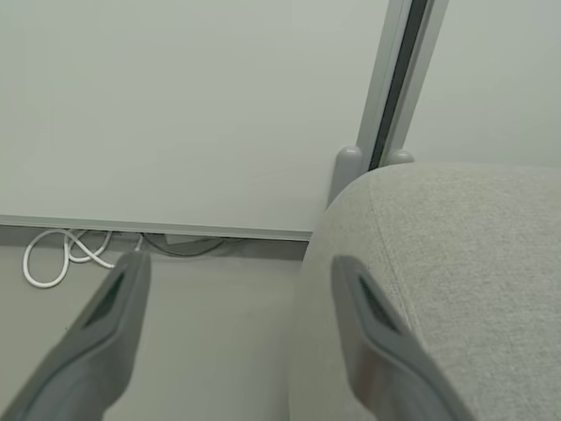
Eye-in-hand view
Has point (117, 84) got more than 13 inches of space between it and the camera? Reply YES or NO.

YES

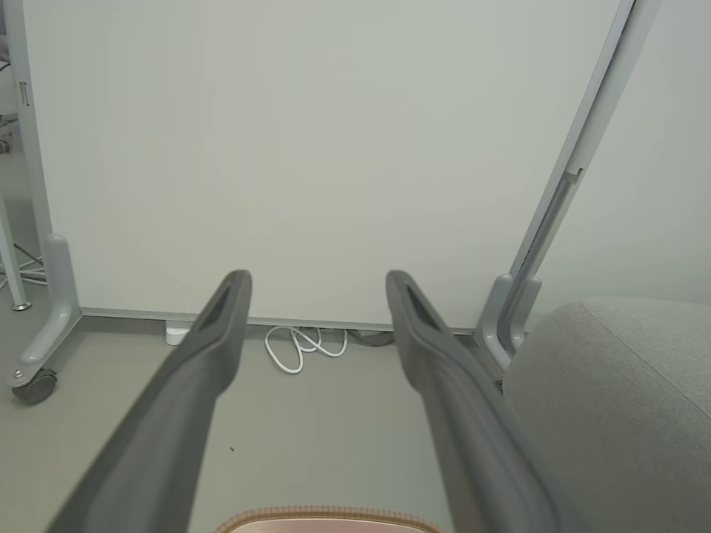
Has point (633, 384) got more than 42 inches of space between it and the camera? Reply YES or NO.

NO

